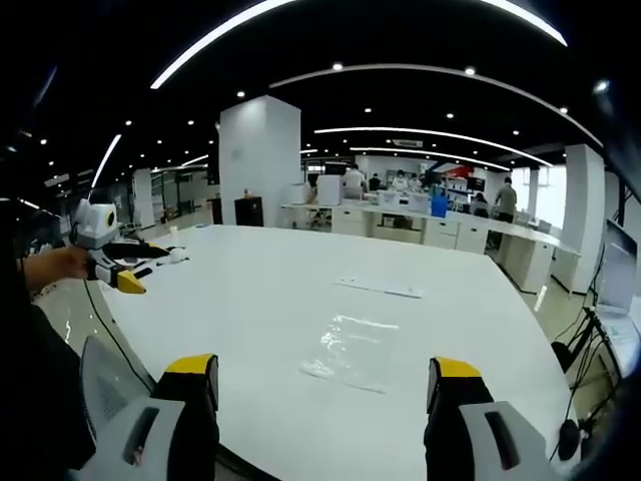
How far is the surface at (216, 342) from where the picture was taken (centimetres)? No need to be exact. ~42 centimetres.
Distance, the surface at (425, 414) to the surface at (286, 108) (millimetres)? ~3779 millimetres.
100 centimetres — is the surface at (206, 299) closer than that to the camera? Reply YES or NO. YES.
